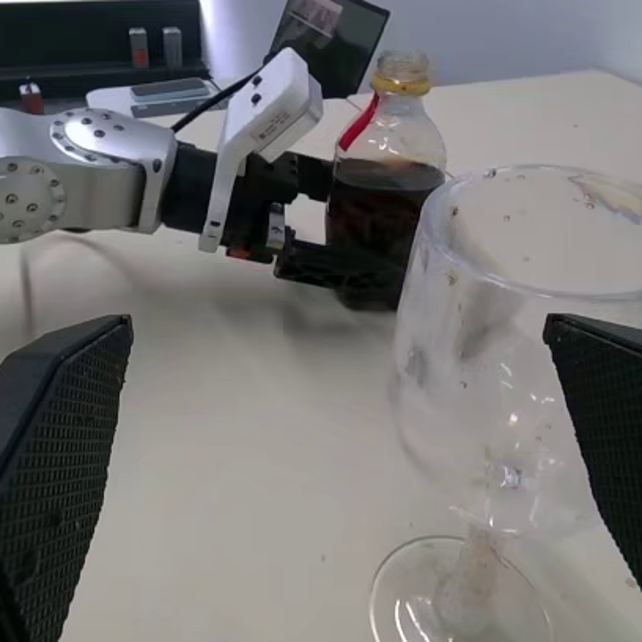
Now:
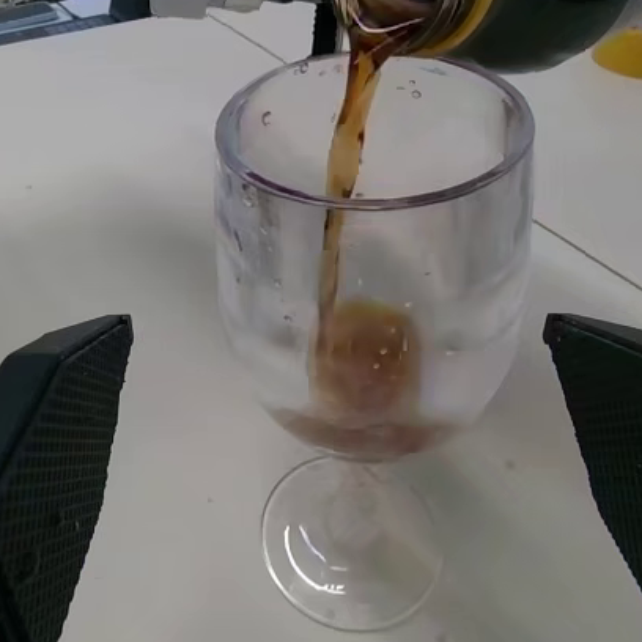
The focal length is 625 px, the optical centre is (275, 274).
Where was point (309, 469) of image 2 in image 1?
[423, 546]
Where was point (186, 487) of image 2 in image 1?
[300, 541]
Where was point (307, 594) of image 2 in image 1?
out of view
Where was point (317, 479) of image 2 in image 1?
[430, 555]
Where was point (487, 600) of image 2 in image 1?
out of view
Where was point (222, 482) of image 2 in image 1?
[335, 542]
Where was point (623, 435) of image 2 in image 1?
on the gripper
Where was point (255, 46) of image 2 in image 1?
hidden
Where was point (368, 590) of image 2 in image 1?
out of view
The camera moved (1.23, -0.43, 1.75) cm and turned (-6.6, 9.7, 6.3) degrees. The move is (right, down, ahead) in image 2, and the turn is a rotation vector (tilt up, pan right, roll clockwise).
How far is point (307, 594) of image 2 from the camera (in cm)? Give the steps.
In image 1: out of view, so can't triangulate
Estimated depth ≈ 21.7 cm
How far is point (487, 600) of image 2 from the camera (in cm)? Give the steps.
In image 1: out of view, so can't triangulate
Estimated depth ≈ 21.5 cm
